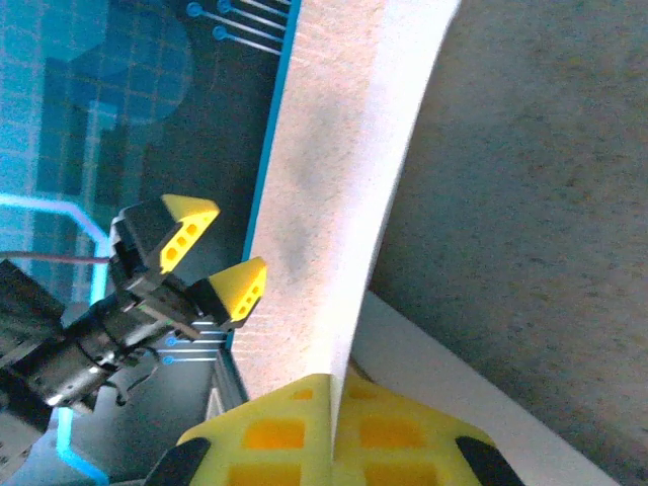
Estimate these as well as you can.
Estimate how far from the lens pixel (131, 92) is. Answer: Approximately 21.9 inches.
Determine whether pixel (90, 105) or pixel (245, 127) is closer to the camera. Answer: Pixel (90, 105).
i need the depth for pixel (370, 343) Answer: Approximately 11.8 inches.
